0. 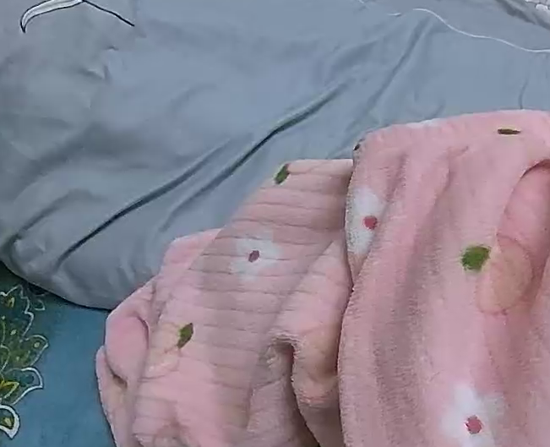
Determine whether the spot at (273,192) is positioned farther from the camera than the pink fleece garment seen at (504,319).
yes
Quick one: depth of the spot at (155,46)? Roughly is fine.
Around 52 cm.
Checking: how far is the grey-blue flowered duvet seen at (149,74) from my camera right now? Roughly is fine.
Close to 51 cm.
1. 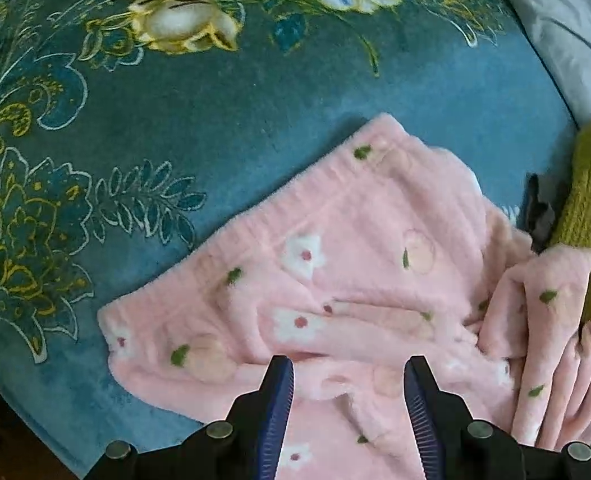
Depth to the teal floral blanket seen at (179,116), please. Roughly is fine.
The depth is 28 cm.
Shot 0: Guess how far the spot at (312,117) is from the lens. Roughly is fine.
It's 54 cm away.
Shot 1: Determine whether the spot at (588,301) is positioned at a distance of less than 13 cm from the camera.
no
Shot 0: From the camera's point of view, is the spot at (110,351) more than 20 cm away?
yes
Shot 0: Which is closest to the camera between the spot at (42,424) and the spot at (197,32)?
That's the spot at (42,424).
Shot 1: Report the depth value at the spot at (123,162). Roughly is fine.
Around 26 cm.
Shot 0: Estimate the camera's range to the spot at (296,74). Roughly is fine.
Looks like 57 cm.
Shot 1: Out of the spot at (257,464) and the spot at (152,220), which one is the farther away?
I'd go with the spot at (152,220).
